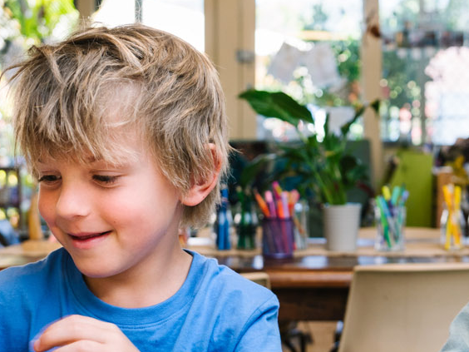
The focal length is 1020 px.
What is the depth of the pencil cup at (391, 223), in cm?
303.5
